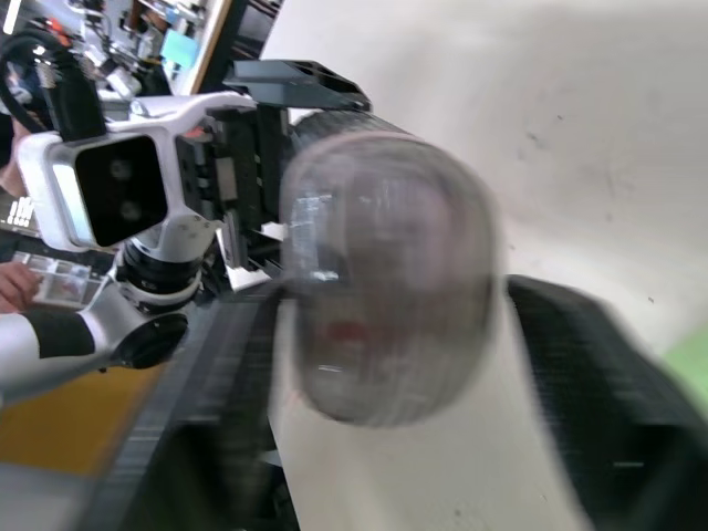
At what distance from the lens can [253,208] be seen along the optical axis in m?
0.200

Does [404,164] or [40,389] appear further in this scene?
[40,389]

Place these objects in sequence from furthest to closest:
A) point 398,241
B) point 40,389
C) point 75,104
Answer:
point 40,389
point 75,104
point 398,241

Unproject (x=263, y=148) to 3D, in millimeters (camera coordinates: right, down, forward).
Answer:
(-42, -52, 192)

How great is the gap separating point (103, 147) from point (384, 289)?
0.132 meters

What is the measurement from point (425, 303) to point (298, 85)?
94mm

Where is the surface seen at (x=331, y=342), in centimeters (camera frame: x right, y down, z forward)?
(-0.6, 1.7, 9.5)

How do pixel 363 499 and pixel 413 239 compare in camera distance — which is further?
pixel 363 499

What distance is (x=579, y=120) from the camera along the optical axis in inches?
7.49

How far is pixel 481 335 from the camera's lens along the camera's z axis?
0.331 feet

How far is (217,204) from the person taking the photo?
19.3 cm

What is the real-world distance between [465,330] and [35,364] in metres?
0.349

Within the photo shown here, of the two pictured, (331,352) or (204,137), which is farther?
(204,137)

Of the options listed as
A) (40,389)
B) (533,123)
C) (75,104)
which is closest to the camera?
(75,104)

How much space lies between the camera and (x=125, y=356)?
1.151 ft

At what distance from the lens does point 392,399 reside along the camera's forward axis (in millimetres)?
96

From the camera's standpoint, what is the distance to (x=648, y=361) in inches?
2.69

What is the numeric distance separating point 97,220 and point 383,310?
133mm

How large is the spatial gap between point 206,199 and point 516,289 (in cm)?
14.7

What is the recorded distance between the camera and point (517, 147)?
0.698 ft

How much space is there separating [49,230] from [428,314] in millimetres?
156

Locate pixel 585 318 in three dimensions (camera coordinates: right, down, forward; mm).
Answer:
(41, 10, 77)

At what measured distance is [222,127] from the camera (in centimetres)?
18.2
